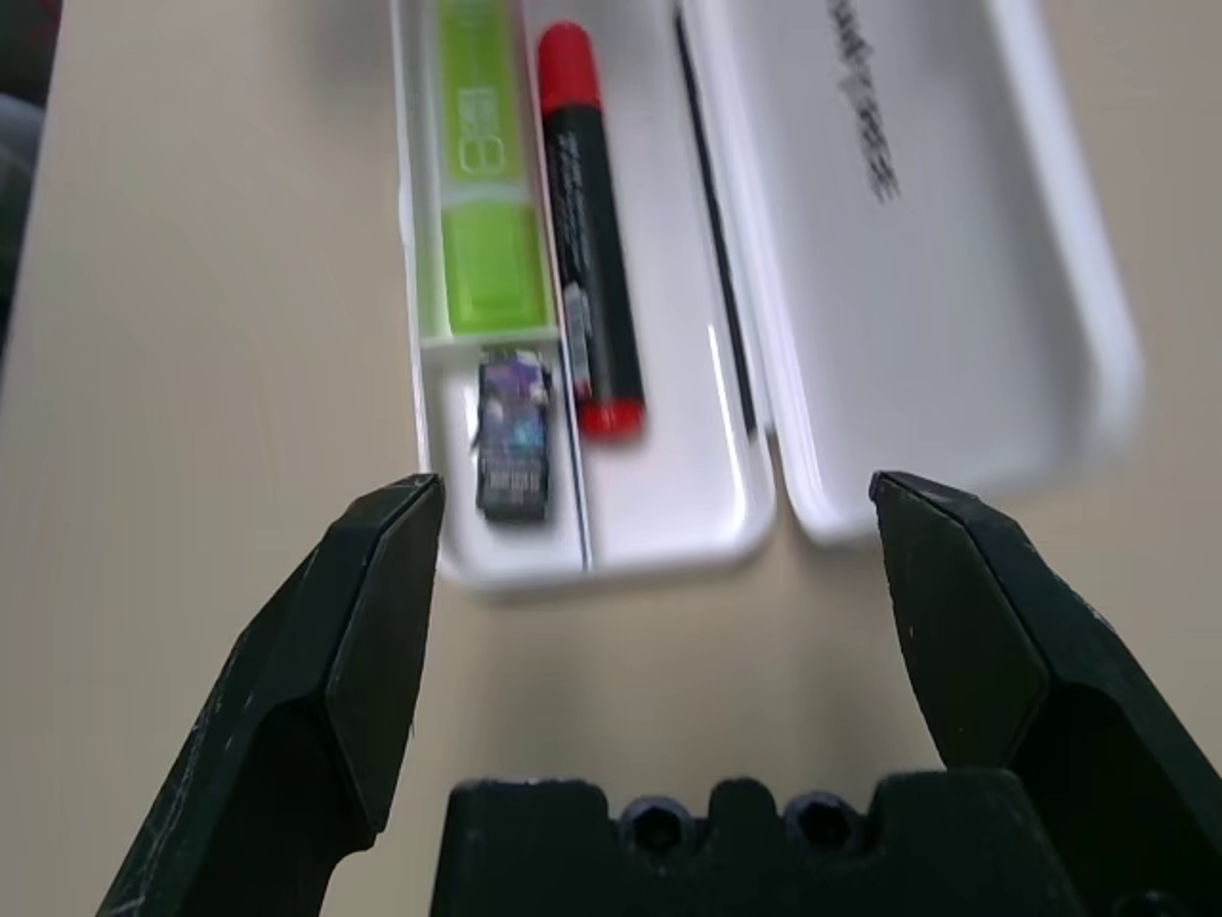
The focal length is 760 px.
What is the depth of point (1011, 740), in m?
0.081
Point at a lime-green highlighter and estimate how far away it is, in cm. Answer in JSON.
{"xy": [489, 218], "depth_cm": 19.7}
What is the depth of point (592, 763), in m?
0.179
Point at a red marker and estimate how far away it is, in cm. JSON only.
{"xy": [608, 386], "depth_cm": 18.7}
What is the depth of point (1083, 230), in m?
0.115
